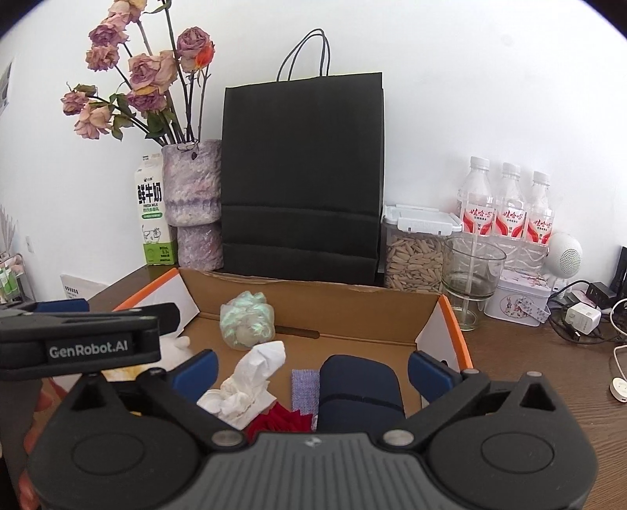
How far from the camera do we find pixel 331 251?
1.415ft

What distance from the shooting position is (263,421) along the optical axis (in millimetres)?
190

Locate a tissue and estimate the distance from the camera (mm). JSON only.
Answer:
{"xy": [246, 388], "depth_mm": 222}

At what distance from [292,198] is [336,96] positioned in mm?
164

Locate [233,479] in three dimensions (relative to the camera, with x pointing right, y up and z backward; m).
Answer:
(-0.015, -0.035, -0.042)

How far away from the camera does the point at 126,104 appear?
394 mm

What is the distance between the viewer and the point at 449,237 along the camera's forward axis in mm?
373

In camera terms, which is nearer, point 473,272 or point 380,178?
point 473,272

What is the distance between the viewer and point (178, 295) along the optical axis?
1.134 feet

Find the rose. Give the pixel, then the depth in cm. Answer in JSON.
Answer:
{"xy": [278, 421], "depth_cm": 18.9}

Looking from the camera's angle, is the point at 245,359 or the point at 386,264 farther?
the point at 386,264

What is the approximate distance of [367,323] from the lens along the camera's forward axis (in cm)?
32.6

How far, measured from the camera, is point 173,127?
396 mm

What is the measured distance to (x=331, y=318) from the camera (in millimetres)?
335

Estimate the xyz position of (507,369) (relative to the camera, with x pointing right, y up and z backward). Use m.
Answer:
(0.227, -0.102, -0.278)

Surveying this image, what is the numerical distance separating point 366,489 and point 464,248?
392 millimetres

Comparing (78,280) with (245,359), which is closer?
(245,359)

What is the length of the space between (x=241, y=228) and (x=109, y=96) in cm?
61.7

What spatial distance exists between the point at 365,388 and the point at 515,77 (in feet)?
1.82

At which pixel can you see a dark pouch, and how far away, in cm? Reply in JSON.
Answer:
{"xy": [358, 388], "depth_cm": 21.4}
